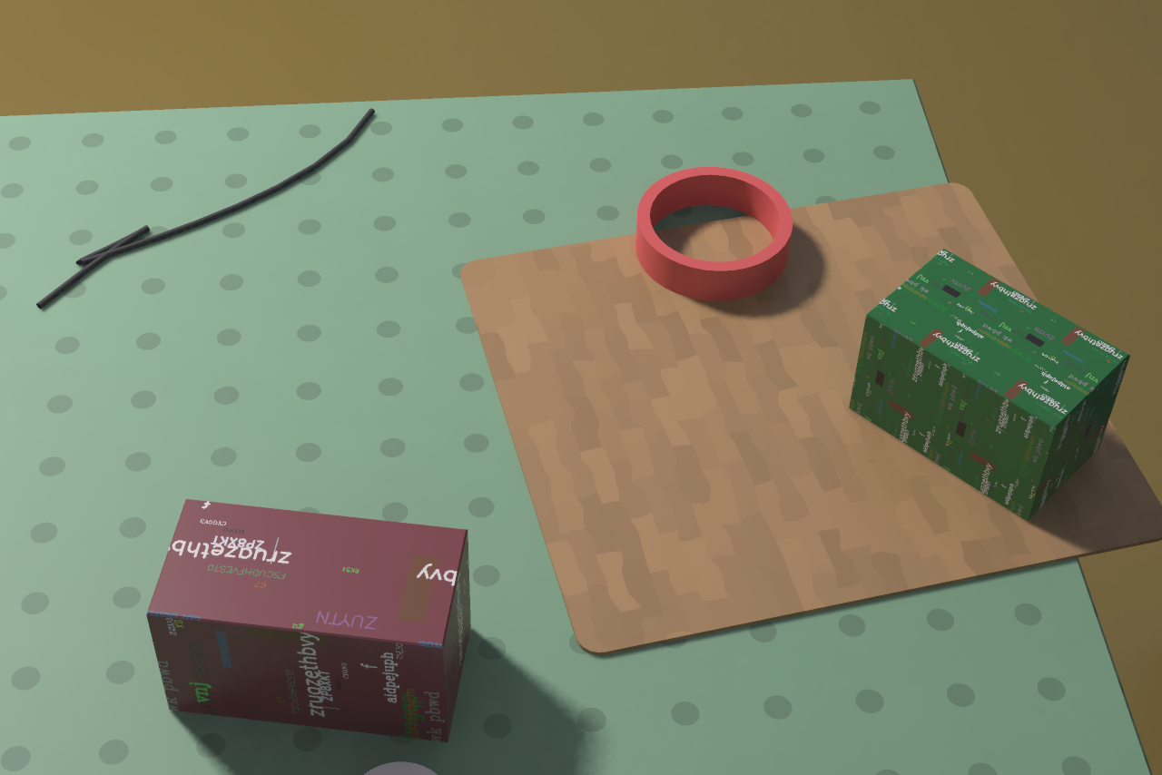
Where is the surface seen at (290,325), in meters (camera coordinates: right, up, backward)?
(-0.165, 0.035, -1.083)

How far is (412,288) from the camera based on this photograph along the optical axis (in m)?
1.106

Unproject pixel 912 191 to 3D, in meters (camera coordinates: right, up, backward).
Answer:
(0.204, 0.121, -1.171)

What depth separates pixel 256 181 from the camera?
1.167 meters

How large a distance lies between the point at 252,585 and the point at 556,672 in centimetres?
15.8

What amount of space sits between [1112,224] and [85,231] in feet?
4.567

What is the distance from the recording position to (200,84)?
7.624 ft

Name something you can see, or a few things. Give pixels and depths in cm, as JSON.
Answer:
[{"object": "box", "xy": [986, 382], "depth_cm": 95.9}]

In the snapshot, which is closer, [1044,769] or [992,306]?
[1044,769]

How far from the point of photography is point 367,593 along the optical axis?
0.859m

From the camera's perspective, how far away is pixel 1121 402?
1.997 m

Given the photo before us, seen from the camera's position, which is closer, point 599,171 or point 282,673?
point 282,673

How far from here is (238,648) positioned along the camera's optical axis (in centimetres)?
86.0

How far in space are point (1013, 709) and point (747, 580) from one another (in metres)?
0.144

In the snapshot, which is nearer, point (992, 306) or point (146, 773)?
point (146, 773)

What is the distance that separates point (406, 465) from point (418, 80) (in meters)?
1.394

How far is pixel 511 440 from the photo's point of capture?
1027 mm

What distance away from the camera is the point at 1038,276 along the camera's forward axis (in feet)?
6.973
